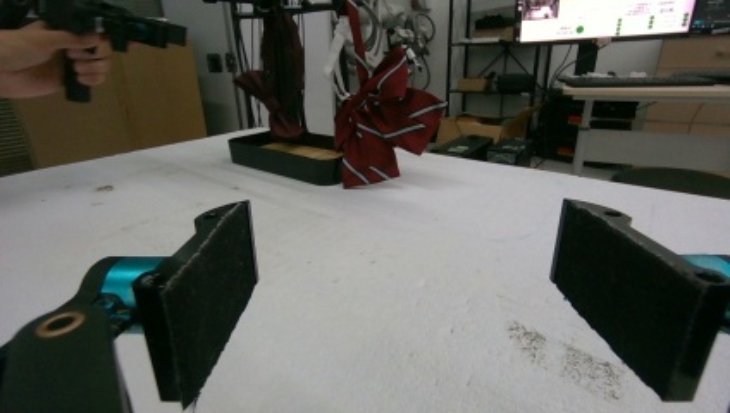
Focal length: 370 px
pixel (x=90, y=67) range from camera - 41 cm
nearer item, the stand at (x=286, y=159) vs pixel (x=455, y=314) - pixel (x=455, y=314)
lens-to-pixel (x=636, y=269) distance - 7 cm
est. distance pixel (x=50, y=55) to the stand at (x=286, y=159) - 26 cm
range to pixel (x=534, y=265) - 25 cm
pixel (x=371, y=329) depth (from camera) - 20 cm
pixel (x=327, y=117) distance from lens - 227 cm
sensor-to-pixel (x=50, y=55) distance - 38 cm
